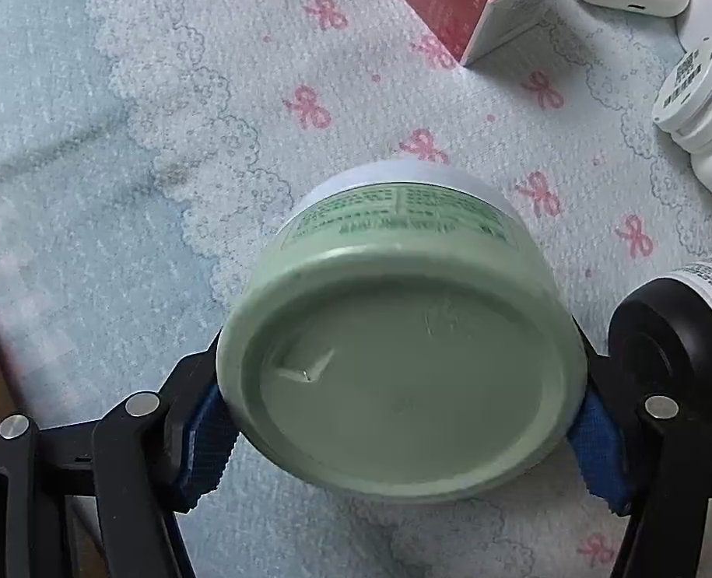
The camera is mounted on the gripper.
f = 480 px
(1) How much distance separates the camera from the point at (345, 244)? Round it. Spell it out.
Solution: eight centimetres
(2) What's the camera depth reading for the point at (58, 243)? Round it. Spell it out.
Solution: seventeen centimetres
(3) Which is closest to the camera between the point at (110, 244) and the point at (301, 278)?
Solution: the point at (301, 278)
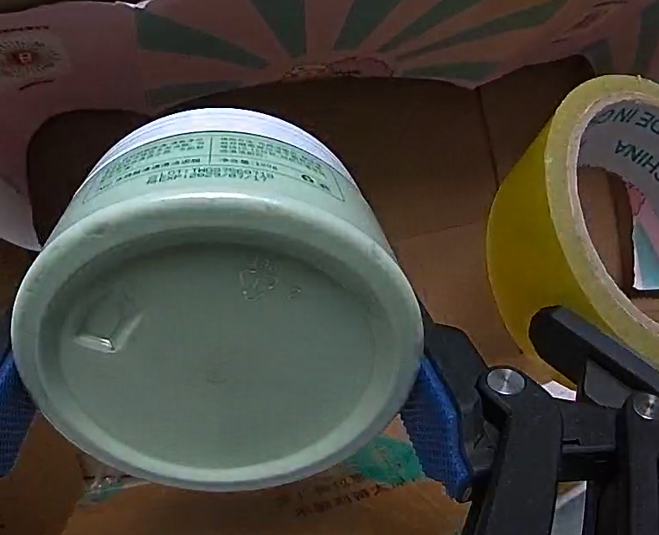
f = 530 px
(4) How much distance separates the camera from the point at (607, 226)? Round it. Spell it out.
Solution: thirty centimetres
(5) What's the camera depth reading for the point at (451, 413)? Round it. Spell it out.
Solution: nine centimetres
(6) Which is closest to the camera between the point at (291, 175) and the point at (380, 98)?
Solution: the point at (291, 175)
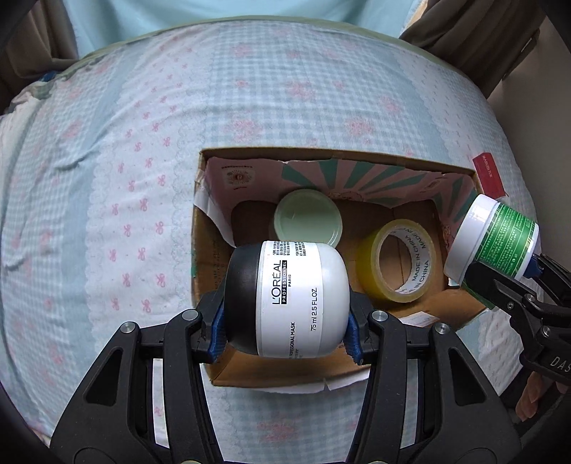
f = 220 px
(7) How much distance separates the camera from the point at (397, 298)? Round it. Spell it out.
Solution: twenty-three centimetres
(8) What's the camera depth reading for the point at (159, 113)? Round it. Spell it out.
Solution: thirty-one centimetres
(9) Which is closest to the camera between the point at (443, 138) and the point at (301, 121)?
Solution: the point at (301, 121)
